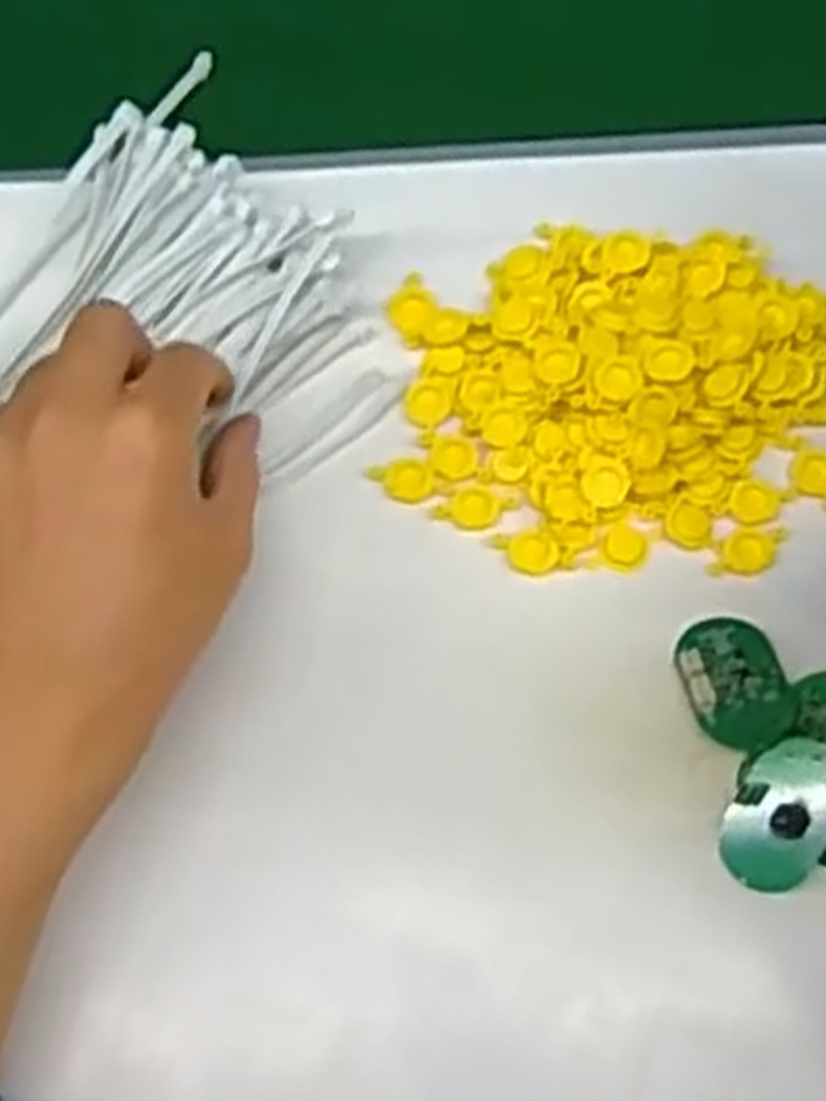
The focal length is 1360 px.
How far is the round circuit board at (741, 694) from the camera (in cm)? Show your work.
Edges: (702, 619), (760, 750)
True span ≈ 4.9 cm
Apparent span = √((760 − 702)² + (750 − 619)²) = 143 px
Distance = focal length × true span / apparent span = 1360 × 4.9 / 143 = 46.6 cm
